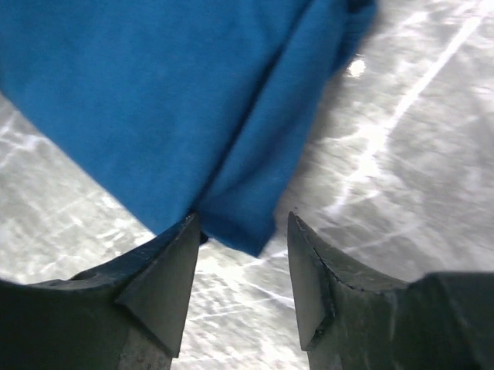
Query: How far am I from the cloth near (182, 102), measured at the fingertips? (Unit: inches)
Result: approximately 2.5 in
